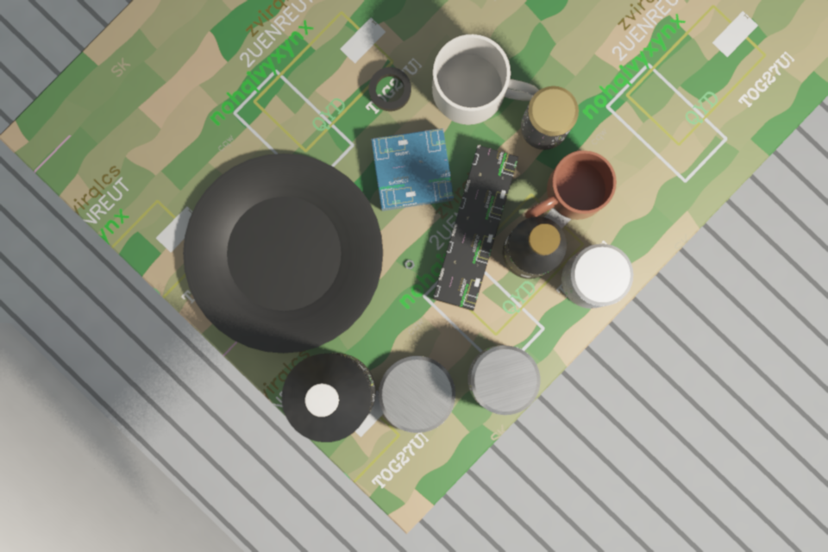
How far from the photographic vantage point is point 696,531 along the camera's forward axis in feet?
9.148

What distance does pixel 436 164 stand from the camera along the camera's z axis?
1863 mm

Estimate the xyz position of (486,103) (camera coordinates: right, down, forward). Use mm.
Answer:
(82, -196, 1894)

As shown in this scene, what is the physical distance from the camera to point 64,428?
2449 mm

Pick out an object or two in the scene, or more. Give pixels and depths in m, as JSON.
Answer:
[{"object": "can", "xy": [504, 379], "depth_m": 1.774}]

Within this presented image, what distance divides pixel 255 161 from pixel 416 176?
7.17 inches

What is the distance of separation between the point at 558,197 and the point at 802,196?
112.2 cm

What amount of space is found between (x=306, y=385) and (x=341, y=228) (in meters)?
0.319

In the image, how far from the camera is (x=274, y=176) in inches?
74.14

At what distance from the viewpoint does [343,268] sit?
6.180ft

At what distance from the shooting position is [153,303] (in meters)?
2.805

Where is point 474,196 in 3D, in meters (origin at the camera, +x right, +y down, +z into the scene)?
(0.067, -0.088, 1.855)

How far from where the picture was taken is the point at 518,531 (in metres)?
2.788

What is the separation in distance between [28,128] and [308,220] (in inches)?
13.15

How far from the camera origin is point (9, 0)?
9.276ft
